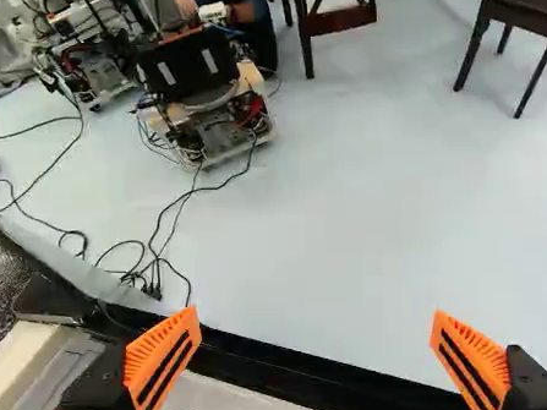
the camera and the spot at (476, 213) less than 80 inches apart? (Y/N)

Y

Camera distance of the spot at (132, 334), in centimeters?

28.0 centimeters

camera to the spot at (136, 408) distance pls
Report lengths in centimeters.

11.4 centimeters

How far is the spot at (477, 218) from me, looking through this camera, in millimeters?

1056 millimeters

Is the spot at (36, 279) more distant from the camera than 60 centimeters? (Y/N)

N

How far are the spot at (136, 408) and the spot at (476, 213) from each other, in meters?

1.290 meters

